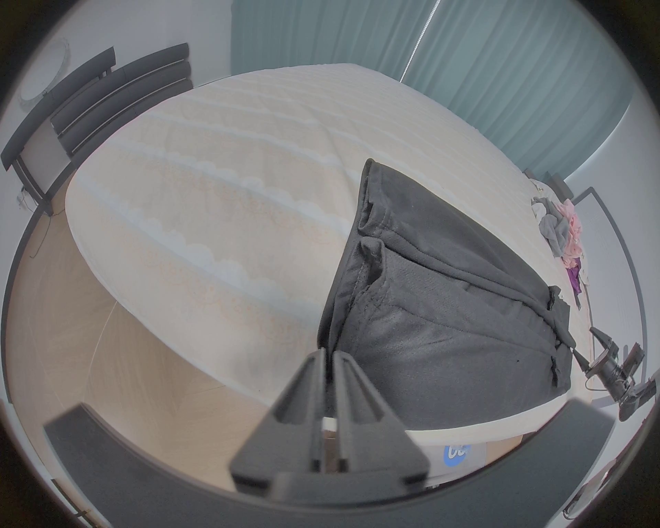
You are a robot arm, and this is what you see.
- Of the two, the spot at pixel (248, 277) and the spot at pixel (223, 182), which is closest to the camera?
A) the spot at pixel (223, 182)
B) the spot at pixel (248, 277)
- B
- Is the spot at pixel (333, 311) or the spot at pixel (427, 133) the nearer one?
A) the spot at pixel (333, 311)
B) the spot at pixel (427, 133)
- A
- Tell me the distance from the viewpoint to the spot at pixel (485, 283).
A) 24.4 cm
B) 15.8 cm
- B
